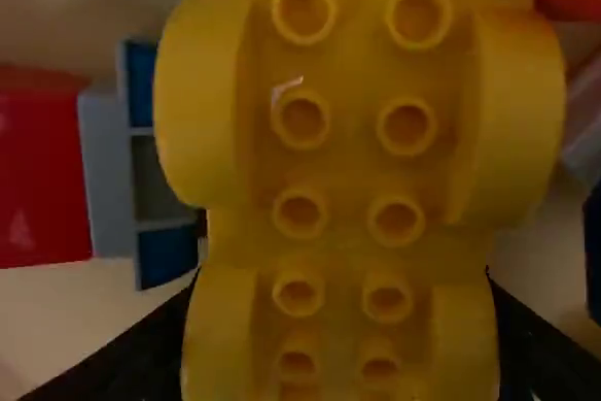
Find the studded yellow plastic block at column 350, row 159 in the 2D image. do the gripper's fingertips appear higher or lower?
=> lower
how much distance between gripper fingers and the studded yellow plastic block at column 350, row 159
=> 4 centimeters
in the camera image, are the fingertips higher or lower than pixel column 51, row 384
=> higher
